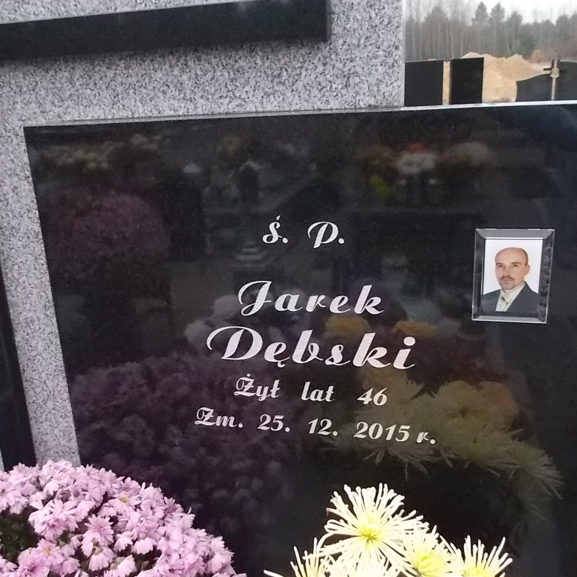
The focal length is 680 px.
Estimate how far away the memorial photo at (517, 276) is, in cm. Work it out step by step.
Edges: (512, 228), (512, 322)
True size ≈ 17.3 cm
Size in the image = 322 − 228 = 94 px
Depth = focal length × true size ÷ size in the image = 680 × 17.3 ÷ 94 = 125.1 cm
